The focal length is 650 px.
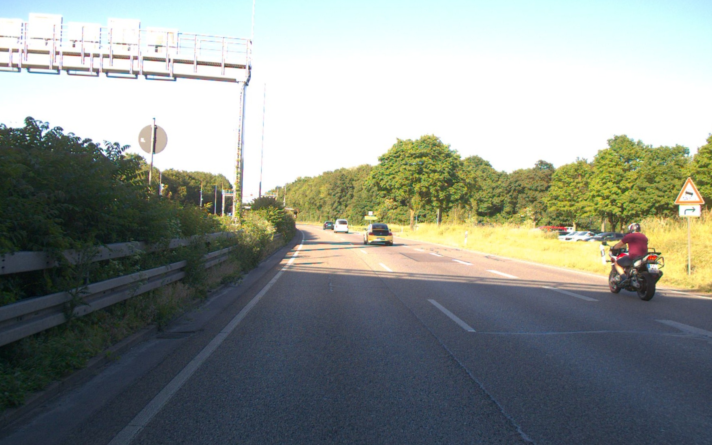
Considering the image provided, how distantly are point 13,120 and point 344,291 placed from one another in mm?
7751

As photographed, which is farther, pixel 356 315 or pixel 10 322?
pixel 356 315

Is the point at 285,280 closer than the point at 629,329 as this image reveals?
No

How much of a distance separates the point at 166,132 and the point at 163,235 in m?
6.70

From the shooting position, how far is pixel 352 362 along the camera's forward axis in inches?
279

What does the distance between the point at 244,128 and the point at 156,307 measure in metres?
21.2

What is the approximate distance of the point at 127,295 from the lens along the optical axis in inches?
345

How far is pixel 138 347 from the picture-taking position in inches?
313

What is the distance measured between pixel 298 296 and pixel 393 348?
5.50m

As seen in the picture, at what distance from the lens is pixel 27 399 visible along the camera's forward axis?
5216 millimetres

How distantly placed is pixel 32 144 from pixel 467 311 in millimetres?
7203

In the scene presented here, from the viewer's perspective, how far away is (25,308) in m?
5.65

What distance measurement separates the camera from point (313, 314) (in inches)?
423

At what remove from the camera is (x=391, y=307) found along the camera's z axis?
38.6 ft

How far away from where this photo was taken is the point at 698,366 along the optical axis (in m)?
7.23

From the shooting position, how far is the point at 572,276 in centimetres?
2026

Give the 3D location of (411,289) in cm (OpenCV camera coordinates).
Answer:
(128, 147, 1512)

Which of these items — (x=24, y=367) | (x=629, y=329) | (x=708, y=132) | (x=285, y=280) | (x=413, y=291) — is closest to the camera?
(x=24, y=367)

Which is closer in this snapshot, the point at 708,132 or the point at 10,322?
the point at 10,322

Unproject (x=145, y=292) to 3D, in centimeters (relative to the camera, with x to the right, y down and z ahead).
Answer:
(-317, 100, 982)

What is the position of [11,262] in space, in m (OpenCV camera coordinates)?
(-3.12, 0.34, 5.90)

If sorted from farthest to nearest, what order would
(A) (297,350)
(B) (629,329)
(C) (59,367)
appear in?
(B) (629,329) > (A) (297,350) > (C) (59,367)

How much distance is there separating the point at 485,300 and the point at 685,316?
11.8 ft
